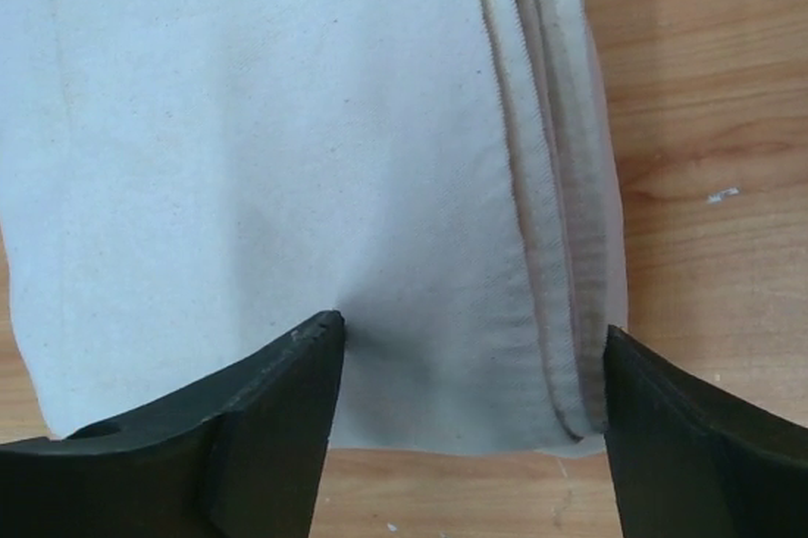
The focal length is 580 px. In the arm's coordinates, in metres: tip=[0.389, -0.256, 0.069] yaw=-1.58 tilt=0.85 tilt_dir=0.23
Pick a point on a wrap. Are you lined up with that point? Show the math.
Wrap: at (287, 125)
Where the gripper would land if lowered vertically: (467, 333)
Offset right in the image ≈ -0.050 m
Offset up in the image ≈ 0.054 m
Image right, in the arm's axes = (cos(yaw), sin(yaw)) = (cos(-1.58), sin(-1.58)) = (-0.009, -1.000)
Image up, in the arm's axes = (-sin(yaw), cos(yaw)) = (1.000, -0.009)
Move = offset right × image right + offset up × image up = -0.050 × (-0.009, -1.000) + 0.054 × (1.000, -0.009) = (0.054, 0.050) m
Goal = tip + move = (0.389, -0.256) + (0.054, 0.050) = (0.443, -0.206) m
Length of the move = √(0.054² + 0.050²) = 0.074 m
Lined up (within 0.02 m)? 0.074 ≥ 0.02, so no
